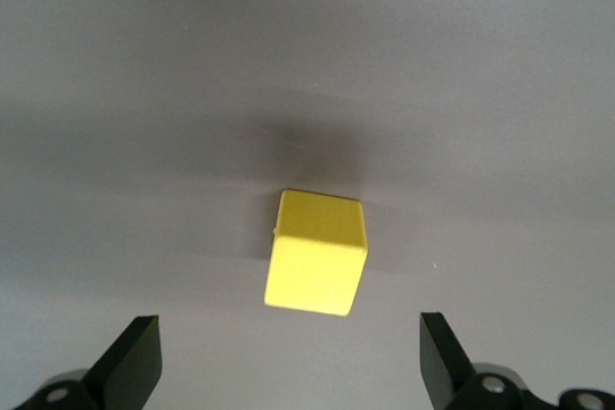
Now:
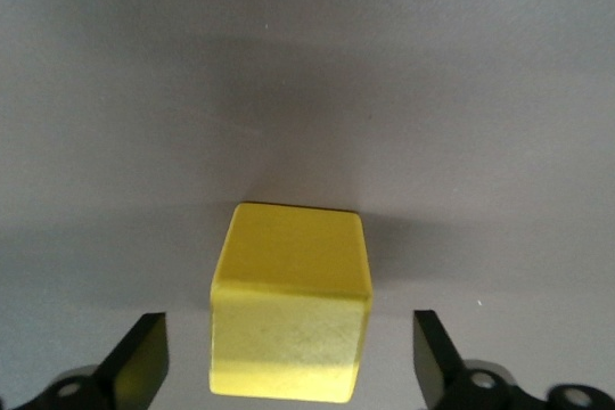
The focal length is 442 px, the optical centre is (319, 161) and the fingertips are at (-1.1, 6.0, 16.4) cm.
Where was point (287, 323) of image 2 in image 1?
[316, 263]
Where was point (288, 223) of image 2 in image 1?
[317, 204]
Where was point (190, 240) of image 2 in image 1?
[250, 211]
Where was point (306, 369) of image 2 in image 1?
[325, 292]
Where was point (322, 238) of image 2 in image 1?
[338, 215]
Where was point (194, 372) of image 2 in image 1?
[250, 295]
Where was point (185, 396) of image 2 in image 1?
[243, 310]
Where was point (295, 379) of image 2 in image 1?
[317, 298]
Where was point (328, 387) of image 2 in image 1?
[337, 304]
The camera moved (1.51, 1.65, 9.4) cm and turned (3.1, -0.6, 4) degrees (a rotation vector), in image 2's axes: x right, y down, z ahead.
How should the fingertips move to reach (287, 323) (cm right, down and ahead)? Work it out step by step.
Same point in image 1: (316, 263)
Lens distortion: small
With the camera's turn undone = (316, 263) rotated by (-3.1, 0.6, -4) degrees = (329, 288)
Shift in x = 329 − 287 = 42 px
Pixels from centre = 329 − 319 = 10 px
Depth = (focal length × move right − pixels from centre × move ahead) ÷ shift = (442 × 1.51 − 10 × 9.4) ÷ 42 = (667.42 − 94) ÷ 42 = 573.42 ÷ 42 = 13.7 cm
Right of the camera = (x − centre x) × depth ÷ focal length = (287 − 319) × 13.7 ÷ 442 = -1.0 cm
Down from the camera = (y − centre y) × depth ÷ focal length = (323 − 161) × 13.7 ÷ 442 = 5.0 cm
Offset = (right, down, depth) − fingertips = (-1.0, 5.0, 13.7) − (-1.1, 6.0, 16.4) = (0.1, -1.0, -2.7) cm
Between the fingers? maybe
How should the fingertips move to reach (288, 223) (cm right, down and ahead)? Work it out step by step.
Same point in image 1: (317, 204)
Lens distortion: small
With the camera's turn undone = (317, 204) rotated by (-3.1, 0.6, -4) degrees = (325, 228)
Shift in x = 325 − 288 = 37 px
Pixels from centre = 325 − 319 = 6 px
Depth = (focal length × move right − pixels from centre × move ahead) ÷ shift = (442 × 1.51 − 6 × 9.4) ÷ 37 = (667.42 − 56.4) ÷ 37 = 611.02 ÷ 37 = 16.5 cm
Right of the camera = (x − centre x) × depth ÷ focal length = (288 − 319) × 16.5 ÷ 442 = -1.2 cm
Down from the camera = (y − centre y) × depth ÷ focal length = (223 − 161) × 16.5 ÷ 442 = 2.3 cm
Offset = (right, down, depth) − fingertips = (-1.2, 2.3, 16.5) − (-1.1, 6.0, 16.4) = (-0.1, -3.7, 0.1) cm
Between the fingers? no
